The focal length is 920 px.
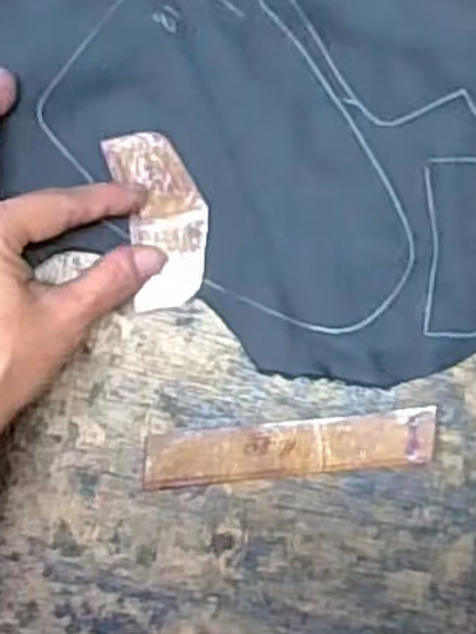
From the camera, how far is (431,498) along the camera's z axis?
391mm

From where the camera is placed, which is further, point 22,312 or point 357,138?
point 357,138

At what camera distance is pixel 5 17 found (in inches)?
16.02

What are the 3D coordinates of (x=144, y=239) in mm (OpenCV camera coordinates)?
(-39, -31, 397)

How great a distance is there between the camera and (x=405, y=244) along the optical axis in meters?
0.394

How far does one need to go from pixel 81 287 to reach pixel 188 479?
94mm

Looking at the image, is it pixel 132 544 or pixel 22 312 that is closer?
pixel 22 312

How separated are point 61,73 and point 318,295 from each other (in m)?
0.139

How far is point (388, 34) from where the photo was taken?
401 millimetres

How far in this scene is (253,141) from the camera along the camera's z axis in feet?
1.312

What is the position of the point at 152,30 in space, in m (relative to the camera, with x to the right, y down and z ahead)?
(-0.034, -0.116, 0.403)

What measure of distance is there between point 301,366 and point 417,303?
0.057 m

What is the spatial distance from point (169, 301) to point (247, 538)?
0.108 m

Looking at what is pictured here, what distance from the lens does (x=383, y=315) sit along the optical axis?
39.3 centimetres

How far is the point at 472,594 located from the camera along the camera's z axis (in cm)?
38.6

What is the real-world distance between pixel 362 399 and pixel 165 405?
0.085 m

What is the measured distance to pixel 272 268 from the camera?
0.397m

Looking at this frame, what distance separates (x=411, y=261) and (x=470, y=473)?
96mm

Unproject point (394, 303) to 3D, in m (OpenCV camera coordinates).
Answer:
(0.067, -0.005, 0.394)

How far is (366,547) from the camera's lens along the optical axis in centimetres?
39.1

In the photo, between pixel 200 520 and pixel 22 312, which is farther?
pixel 200 520
